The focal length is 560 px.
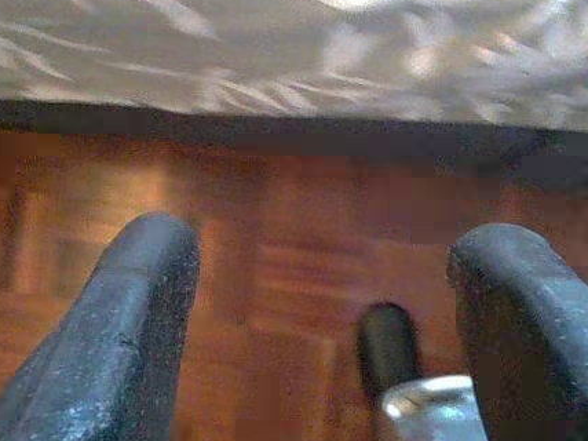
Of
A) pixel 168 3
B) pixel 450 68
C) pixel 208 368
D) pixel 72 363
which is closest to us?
pixel 72 363

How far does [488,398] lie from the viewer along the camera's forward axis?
0.292ft

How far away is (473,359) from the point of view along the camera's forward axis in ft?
0.32

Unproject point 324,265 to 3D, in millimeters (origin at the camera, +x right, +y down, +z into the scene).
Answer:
(36, 54, 672)

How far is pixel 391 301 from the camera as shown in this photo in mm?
671

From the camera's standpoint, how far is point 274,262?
67.2 cm

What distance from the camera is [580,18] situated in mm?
274

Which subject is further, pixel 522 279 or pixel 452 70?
pixel 452 70

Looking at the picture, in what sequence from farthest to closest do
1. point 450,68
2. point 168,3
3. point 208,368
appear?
point 208,368
point 450,68
point 168,3

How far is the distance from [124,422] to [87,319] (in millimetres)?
14

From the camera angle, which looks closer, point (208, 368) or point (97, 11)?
point (97, 11)

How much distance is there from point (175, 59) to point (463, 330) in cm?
28.8

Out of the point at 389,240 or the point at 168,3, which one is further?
the point at 389,240

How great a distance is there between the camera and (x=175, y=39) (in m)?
0.32

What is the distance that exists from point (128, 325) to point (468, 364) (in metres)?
0.06

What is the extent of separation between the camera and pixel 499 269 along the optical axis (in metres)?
0.09

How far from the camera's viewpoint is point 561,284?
76 millimetres

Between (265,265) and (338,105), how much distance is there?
33.0 cm

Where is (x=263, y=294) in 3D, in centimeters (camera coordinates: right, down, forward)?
(-3.7, 8.9, 67.0)

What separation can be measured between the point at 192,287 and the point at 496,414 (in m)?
0.06

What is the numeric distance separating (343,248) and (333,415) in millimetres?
200

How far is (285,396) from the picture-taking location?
26.11 inches

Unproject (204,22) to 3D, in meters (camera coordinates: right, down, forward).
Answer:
(-0.049, -0.107, 0.298)
